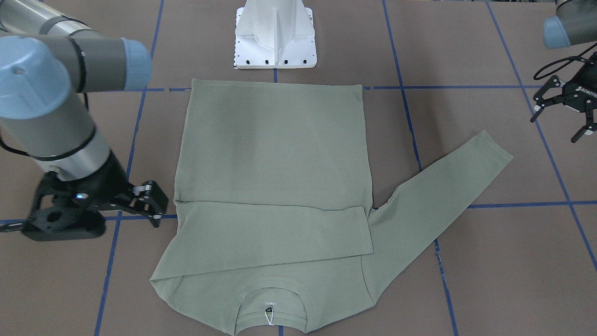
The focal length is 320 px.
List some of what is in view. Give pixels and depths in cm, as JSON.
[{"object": "green long-sleeve shirt", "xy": [280, 231], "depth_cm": 80.8}]
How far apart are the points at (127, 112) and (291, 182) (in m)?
0.525
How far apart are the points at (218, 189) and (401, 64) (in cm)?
71.6
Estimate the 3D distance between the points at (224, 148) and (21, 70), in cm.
61.8
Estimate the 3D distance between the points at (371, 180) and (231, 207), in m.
0.379
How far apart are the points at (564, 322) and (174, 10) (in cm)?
144.1
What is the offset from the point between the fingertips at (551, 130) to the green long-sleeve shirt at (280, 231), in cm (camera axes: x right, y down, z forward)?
-62.3, 24.5, 7.5
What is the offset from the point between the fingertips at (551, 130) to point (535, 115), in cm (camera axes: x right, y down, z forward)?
-3.8, -3.5, -0.2
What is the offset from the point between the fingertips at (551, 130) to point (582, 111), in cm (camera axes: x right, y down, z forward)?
2.4, -3.4, -5.4
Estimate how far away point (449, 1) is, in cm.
119.4
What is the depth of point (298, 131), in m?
0.937
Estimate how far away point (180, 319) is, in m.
0.723
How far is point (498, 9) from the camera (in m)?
1.195
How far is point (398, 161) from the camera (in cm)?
91.5
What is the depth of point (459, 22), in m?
1.157
